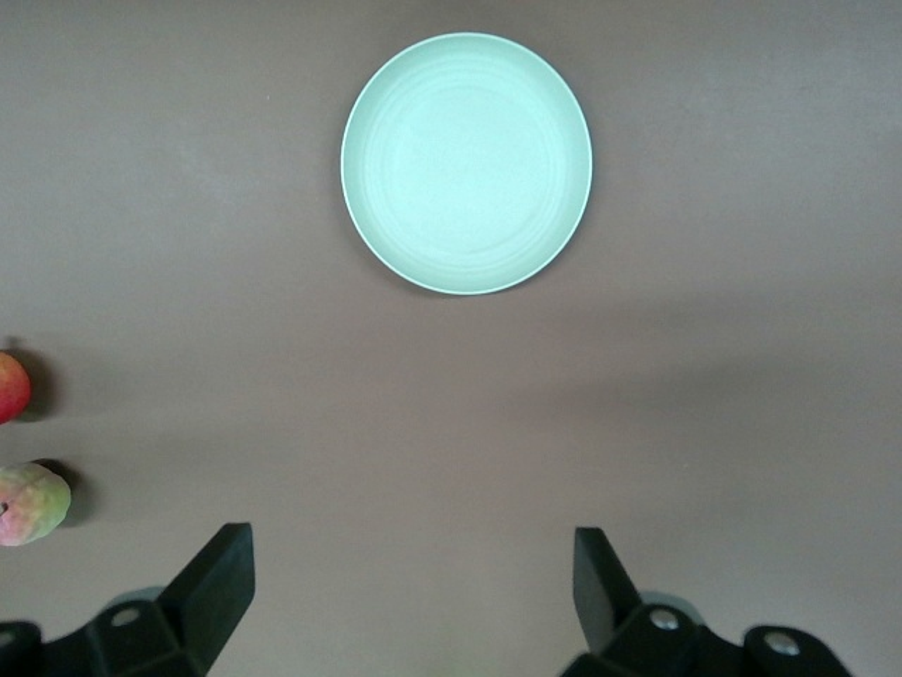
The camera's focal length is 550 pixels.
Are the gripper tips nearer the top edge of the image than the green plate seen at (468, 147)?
no
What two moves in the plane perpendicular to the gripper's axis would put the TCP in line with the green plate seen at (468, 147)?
right 2.7cm; up 19.8cm
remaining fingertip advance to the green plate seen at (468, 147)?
around 36.8cm
